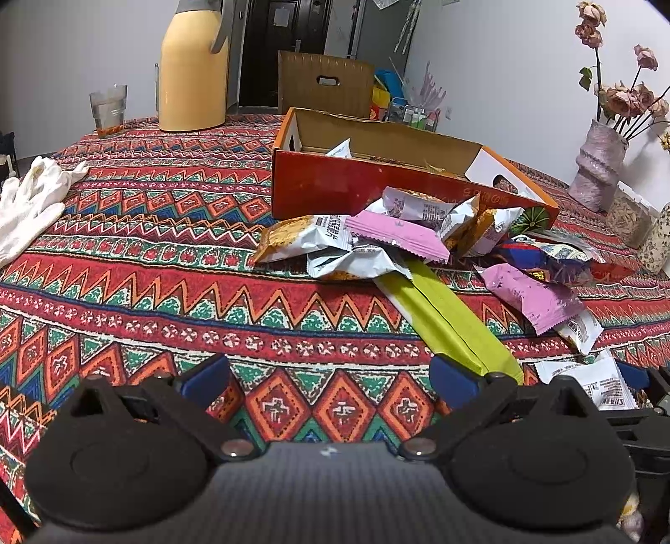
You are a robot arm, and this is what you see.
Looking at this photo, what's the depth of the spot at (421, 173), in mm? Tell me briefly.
The z-distance from the camera to the spot at (421, 173) is 263 mm.
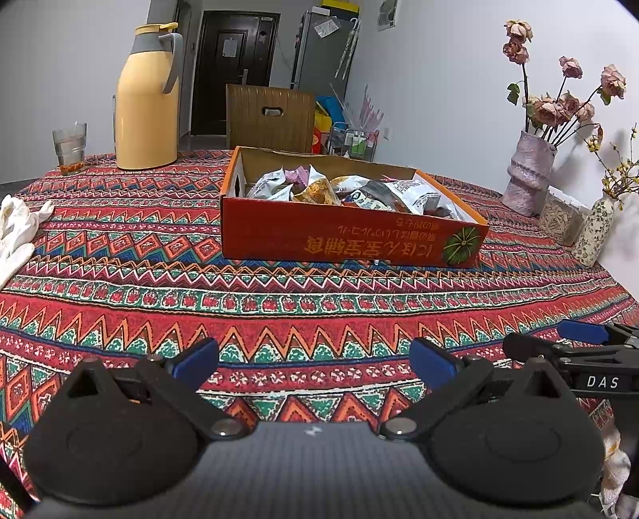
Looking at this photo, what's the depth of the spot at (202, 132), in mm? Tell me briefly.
The z-distance from the camera to the spot at (202, 132) is 4191 mm.
